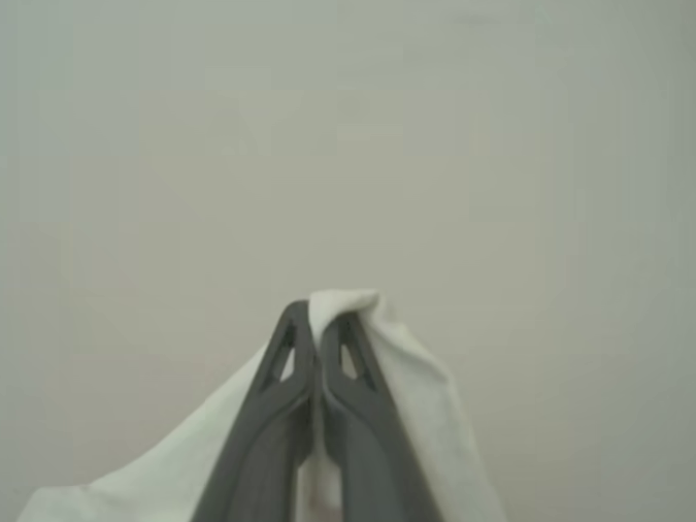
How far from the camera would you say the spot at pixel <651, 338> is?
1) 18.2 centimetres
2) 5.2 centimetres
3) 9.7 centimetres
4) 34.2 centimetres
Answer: 4
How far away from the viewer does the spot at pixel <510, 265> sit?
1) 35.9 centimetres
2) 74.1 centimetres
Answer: 1
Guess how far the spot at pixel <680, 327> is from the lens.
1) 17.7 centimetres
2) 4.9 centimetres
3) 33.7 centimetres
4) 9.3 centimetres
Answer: 3
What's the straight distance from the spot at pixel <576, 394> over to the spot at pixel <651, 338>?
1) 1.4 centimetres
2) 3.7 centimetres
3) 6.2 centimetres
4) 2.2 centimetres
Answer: 3
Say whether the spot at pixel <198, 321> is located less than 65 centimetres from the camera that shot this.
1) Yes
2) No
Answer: 1
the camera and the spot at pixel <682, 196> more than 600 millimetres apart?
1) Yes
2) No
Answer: 2
